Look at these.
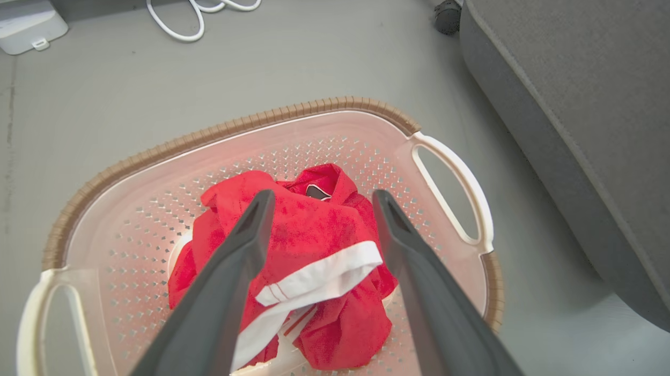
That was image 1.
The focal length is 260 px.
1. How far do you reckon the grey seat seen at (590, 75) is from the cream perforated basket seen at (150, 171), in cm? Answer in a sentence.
The cream perforated basket seen at (150, 171) lies at a distance from the grey seat seen at (590, 75) of about 43.4 cm.
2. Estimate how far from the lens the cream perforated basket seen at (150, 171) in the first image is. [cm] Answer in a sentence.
Along the camera's viewing axis, the cream perforated basket seen at (150, 171) in the first image is 19.1 cm out.
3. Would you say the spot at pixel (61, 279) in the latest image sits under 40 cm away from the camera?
yep
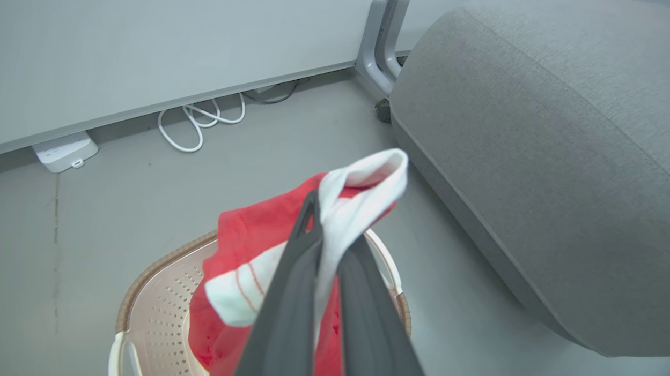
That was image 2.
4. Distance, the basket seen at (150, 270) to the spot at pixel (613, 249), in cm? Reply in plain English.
Straight-line distance, the basket seen at (150, 270) to the spot at pixel (613, 249): 51.7 cm.
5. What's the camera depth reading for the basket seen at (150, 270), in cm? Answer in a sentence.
The estimated depth of the basket seen at (150, 270) from the camera is 28.7 cm.
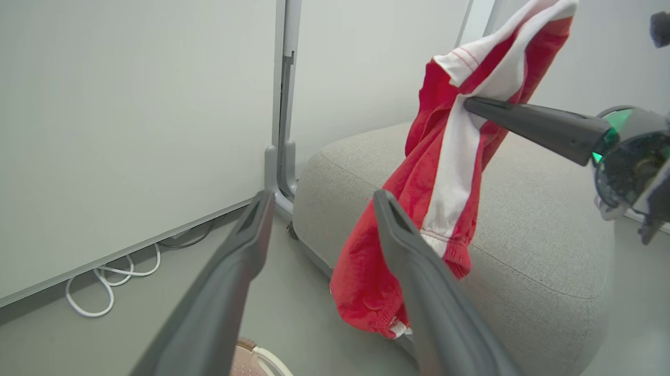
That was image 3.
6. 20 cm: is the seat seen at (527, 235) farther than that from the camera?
yep
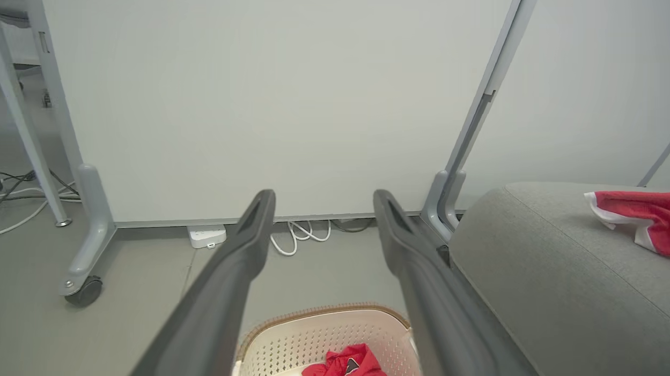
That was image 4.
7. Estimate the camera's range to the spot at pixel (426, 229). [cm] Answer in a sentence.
The spot at pixel (426, 229) has a depth from the camera of 87.3 cm.
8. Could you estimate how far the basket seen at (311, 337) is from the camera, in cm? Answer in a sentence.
The range from the camera to the basket seen at (311, 337) is 47.0 cm.
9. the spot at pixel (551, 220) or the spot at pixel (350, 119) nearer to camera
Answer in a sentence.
Comparing how far the spot at pixel (551, 220) and the spot at pixel (350, 119) are from the camera, the nearer is the spot at pixel (551, 220).
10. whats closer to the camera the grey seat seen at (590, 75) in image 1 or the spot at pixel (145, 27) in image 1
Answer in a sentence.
Of the grey seat seen at (590, 75) in image 1 and the spot at pixel (145, 27) in image 1, the camera is closer to the grey seat seen at (590, 75) in image 1.
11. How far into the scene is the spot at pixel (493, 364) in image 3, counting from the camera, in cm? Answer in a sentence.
Relative to the camera, the spot at pixel (493, 364) in image 3 sits at a depth of 4.7 cm.
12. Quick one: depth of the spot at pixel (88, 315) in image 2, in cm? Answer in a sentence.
The distance from the camera to the spot at pixel (88, 315) in image 2 is 37.7 cm.
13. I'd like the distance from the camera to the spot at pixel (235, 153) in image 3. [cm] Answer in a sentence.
The distance from the camera to the spot at pixel (235, 153) in image 3 is 68.2 cm.
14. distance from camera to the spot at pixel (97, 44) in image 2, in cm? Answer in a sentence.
Seen from the camera, the spot at pixel (97, 44) in image 2 lies at a depth of 37.5 cm.
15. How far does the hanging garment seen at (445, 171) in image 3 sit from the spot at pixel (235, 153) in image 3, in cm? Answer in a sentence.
Taking depth into account, the spot at pixel (235, 153) in image 3 and the hanging garment seen at (445, 171) in image 3 are 60.9 cm apart.
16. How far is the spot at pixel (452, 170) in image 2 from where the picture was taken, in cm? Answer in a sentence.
The depth of the spot at pixel (452, 170) in image 2 is 45.2 cm.
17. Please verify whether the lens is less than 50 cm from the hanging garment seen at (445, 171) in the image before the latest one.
yep
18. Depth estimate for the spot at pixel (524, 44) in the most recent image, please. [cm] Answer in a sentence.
The z-distance from the camera to the spot at pixel (524, 44) in the most recent image is 66.1 cm.
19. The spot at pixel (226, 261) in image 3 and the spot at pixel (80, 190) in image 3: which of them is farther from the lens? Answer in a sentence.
When the spot at pixel (226, 261) in image 3 and the spot at pixel (80, 190) in image 3 are compared by camera distance, the farther is the spot at pixel (80, 190) in image 3.
